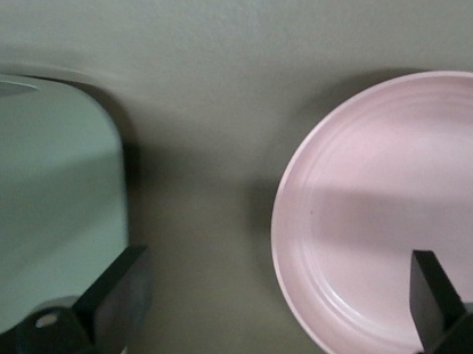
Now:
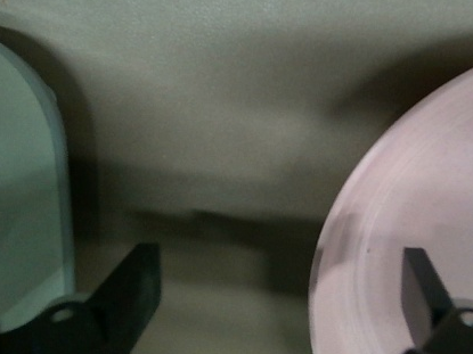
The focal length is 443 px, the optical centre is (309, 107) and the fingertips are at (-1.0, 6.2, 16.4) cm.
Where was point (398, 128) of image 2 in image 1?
[318, 130]
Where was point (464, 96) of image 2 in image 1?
[358, 109]
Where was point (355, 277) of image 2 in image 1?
[302, 227]
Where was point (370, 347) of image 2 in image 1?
[317, 277]
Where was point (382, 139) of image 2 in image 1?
[308, 138]
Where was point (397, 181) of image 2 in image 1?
[323, 166]
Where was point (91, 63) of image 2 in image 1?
[136, 102]
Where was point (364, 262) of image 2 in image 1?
[309, 221]
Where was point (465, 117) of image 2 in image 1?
[361, 123]
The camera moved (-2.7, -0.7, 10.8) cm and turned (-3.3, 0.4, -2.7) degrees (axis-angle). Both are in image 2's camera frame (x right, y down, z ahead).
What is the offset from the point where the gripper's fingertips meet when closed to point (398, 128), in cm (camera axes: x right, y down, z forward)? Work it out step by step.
Same point in image 1: (318, 130)
Lens distortion: small
With the camera's turn undone = (318, 130) rotated by (3.3, -0.4, 2.7) degrees = (314, 105)
Disparity in x = 314 - 398 = -84 px
Pixels from centre = 314 - 309 = 5 px
Depth = (focal length * move right - pixels from centre * move ahead) / disparity = (443 * (-2.7) - 5 * 10.8) / (-84) = (-1196.1 - 54) / (-84) = -1250.1 / (-84) = 14.9 cm
Right of the camera = (x - centre x) * depth / focal length = (398 - 309) * 14.9 / 443 = 3.0 cm
Down from the camera = (y - centre y) * depth / focal length = (128 - 107) * 14.9 / 443 = 0.7 cm
Offset = (right, down, depth) - fingertips = (3.0, 0.7, 14.9) - (-1.0, 6.2, 16.4) = (4.0, -5.5, -1.5) cm
Would closing now pinch that exact spot? no
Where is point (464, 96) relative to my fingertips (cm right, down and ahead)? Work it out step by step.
Same point in image 1: (358, 109)
Lens distortion: small
With the camera's turn undone = (358, 109) rotated by (3.3, -0.4, 2.7) degrees = (355, 86)
Disparity in x = 355 - 464 = -109 px
Pixels from centre = 355 - 309 = 46 px
Depth = (focal length * move right - pixels from centre * move ahead) / disparity = (443 * (-2.7) - 46 * 10.8) / (-109) = (-1196.1 - 496.8) / (-109) = -1692.9 / (-109) = 15.5 cm
Right of the camera = (x - centre x) * depth / focal length = (464 - 309) * 15.5 / 443 = 5.4 cm
Down from the camera = (y - centre y) * depth / focal length = (96 - 107) * 15.5 / 443 = -0.4 cm
Offset = (right, down, depth) - fingertips = (5.4, -0.4, 15.5) - (-1.0, 6.2, 16.4) = (6.4, -6.6, -0.9) cm
Would closing now pinch that exact spot? no
